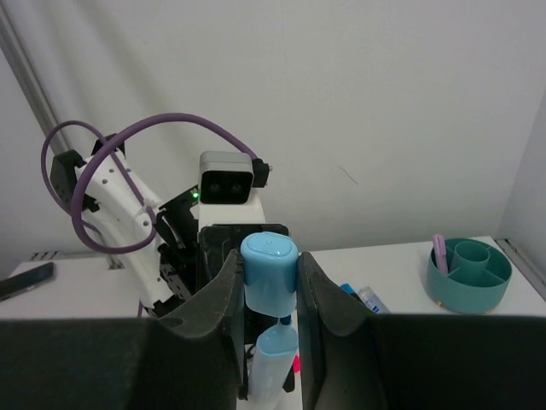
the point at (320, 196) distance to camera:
90 cm
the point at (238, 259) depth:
13 cm
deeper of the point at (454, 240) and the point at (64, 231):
The point at (64, 231)
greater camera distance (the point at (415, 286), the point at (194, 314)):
The point at (415, 286)
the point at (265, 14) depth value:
67 cm
